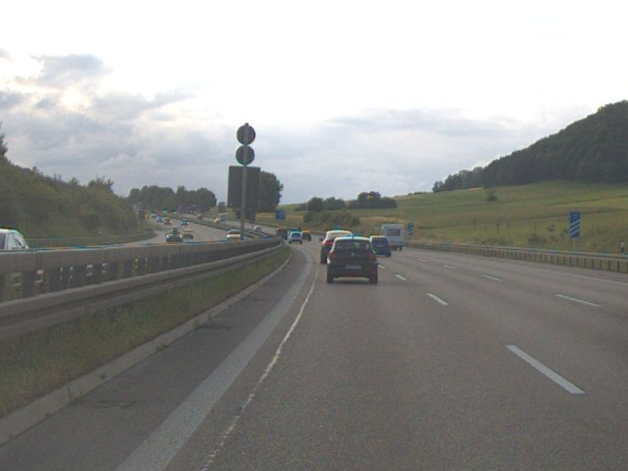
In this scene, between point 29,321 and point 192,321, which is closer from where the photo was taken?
point 29,321

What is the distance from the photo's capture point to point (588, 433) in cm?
1071

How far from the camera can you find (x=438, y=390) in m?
14.0

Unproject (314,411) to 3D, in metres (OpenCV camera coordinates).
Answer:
(0.00, 1.49, 12.13)

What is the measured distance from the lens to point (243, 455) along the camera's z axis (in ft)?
32.2

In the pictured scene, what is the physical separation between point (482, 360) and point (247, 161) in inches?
1483

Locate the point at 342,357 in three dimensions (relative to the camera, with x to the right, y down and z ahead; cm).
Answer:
(38, 150, 1772)

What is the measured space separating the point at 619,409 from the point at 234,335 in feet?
31.7

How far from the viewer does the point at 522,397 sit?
43.3ft

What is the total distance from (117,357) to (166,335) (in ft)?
13.1

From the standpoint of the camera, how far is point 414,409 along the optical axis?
1233 cm

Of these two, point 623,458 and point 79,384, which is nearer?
point 623,458

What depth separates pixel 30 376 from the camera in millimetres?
13032

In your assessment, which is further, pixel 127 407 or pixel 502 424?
pixel 127 407

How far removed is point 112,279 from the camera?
20.2 meters

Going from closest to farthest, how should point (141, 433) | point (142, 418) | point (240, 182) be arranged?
1. point (141, 433)
2. point (142, 418)
3. point (240, 182)

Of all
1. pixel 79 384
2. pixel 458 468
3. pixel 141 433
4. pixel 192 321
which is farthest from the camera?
pixel 192 321

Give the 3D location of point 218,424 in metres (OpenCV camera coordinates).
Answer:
(-0.78, 1.47, 11.23)

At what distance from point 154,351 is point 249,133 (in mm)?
37112

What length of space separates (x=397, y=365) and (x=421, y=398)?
346cm

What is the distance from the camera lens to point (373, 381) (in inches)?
580

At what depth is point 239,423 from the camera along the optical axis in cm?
1140

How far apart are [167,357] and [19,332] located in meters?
4.94
